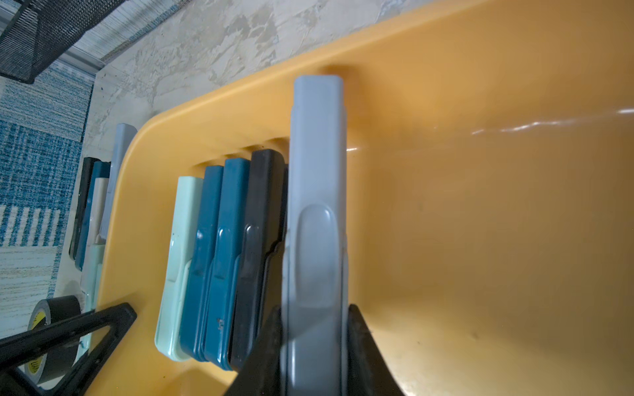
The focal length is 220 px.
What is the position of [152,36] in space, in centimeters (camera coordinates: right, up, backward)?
(-26.5, 24.6, -36.6)

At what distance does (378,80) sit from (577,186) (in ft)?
0.341

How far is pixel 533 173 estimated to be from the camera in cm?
11.2

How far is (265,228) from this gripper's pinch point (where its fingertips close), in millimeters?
70

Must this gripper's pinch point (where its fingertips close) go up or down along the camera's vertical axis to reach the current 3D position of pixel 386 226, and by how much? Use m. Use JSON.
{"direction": "up", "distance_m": 0.032}

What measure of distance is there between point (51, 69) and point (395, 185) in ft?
2.343

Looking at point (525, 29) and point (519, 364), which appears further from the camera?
point (519, 364)

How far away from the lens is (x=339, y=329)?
0.081 meters

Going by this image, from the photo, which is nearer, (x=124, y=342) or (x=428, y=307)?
(x=428, y=307)

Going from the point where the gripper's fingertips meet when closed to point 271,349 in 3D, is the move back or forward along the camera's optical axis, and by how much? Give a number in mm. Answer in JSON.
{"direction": "back", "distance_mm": 25}

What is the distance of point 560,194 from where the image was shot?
106 millimetres

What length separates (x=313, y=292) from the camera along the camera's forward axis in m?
0.082

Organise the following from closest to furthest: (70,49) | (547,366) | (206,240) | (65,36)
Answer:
(547,366) < (206,240) < (65,36) < (70,49)

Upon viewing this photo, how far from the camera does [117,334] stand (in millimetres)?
171

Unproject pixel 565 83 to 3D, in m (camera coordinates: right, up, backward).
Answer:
(0.107, 0.045, -0.094)

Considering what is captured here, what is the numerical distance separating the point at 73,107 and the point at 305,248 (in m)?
0.688

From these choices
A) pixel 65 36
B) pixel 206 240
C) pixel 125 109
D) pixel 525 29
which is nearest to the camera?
pixel 525 29

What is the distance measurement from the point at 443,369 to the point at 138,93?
0.488 metres

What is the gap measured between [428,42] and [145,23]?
50.1 cm

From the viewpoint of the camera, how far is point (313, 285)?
83 mm

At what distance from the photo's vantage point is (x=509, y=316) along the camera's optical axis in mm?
110

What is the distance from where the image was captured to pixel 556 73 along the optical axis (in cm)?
9.1

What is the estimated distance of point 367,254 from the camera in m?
0.147

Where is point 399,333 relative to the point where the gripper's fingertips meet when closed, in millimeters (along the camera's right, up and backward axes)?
(50, -25, -37)

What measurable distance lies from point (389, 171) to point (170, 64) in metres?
0.349

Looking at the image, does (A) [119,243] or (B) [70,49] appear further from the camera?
(B) [70,49]

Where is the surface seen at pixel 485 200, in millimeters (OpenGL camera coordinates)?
(93, -2, -120)
